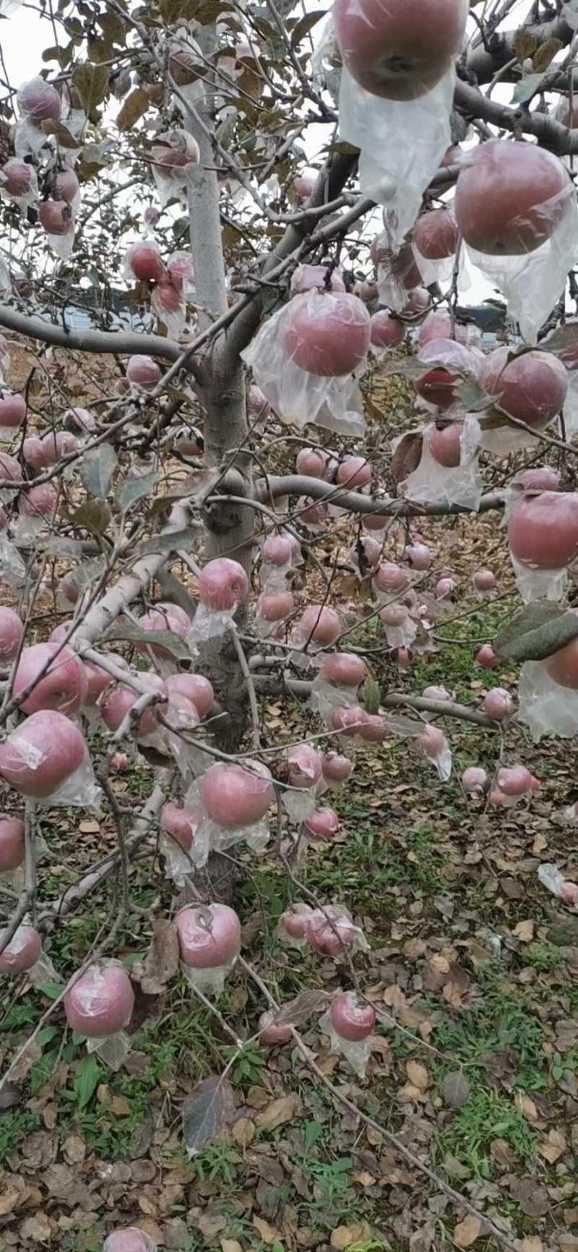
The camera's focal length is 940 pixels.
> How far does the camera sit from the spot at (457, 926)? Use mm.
2255
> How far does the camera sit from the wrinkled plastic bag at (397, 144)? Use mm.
652
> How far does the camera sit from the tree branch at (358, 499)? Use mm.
1617
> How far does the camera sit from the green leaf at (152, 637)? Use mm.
814
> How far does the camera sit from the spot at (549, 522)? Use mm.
805
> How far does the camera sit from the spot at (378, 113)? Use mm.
655
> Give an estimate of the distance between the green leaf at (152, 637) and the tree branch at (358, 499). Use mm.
868
